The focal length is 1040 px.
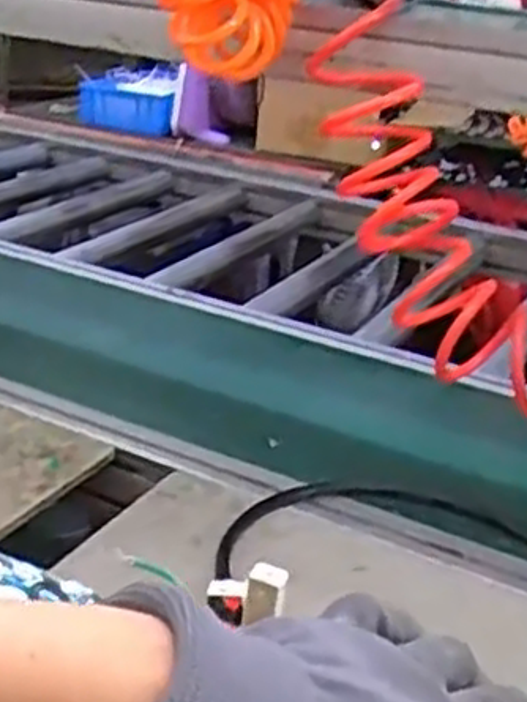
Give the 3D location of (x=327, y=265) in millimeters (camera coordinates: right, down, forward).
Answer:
(92, -124, 1519)

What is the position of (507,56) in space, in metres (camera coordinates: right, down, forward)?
(0.170, -0.206, 0.727)

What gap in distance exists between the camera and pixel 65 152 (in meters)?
2.02

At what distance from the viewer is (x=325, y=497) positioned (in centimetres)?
87.8

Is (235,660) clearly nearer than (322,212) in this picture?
Yes

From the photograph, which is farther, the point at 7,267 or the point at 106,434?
the point at 7,267

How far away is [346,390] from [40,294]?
0.41 metres

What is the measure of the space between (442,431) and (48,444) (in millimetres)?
400

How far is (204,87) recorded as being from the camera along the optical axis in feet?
6.66

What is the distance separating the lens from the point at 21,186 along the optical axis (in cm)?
183.3

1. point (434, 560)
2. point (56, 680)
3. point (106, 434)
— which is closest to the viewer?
point (56, 680)

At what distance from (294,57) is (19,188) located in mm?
1149

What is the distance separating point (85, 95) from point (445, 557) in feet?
4.98

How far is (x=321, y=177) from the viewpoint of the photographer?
1.87 metres

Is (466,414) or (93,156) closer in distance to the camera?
(466,414)

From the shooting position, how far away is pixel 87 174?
192.8cm

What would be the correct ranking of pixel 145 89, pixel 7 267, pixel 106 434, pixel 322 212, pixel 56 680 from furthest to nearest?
1. pixel 145 89
2. pixel 322 212
3. pixel 7 267
4. pixel 106 434
5. pixel 56 680

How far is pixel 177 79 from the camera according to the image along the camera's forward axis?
6.740ft

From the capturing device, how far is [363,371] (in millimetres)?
1170

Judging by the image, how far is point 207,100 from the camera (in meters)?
2.04

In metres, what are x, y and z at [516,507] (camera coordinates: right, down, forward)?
(0.214, 0.132, 0.923)

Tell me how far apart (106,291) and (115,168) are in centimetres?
69.0

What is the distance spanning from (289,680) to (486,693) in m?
0.09
